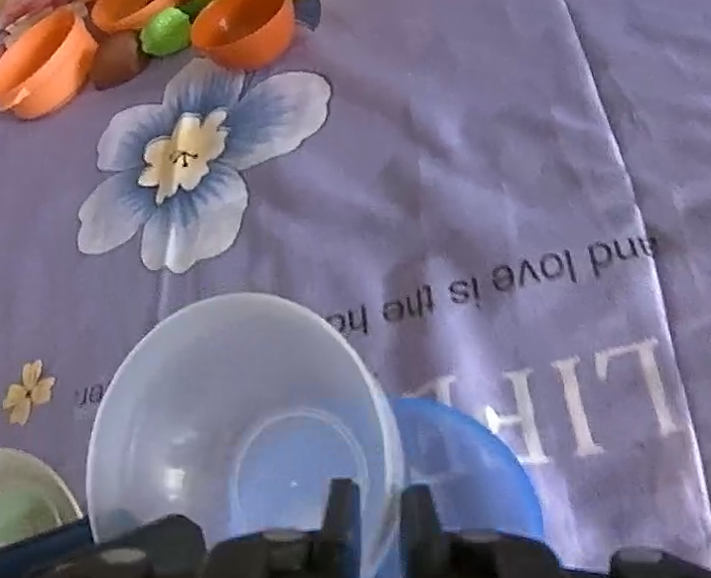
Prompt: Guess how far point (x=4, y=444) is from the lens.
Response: The camera is 36.0 centimetres from point (x=4, y=444).

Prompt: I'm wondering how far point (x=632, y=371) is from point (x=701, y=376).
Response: Somewhere around 2.6 centimetres.

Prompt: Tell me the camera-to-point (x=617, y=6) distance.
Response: Estimated at 35.1 centimetres.

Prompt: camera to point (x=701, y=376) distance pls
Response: Point (x=701, y=376) sits about 24.1 centimetres away.

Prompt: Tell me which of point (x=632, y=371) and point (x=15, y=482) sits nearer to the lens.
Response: It looks like point (x=632, y=371) is nearer.

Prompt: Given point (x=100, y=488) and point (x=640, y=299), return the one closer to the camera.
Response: Point (x=100, y=488) is closer.

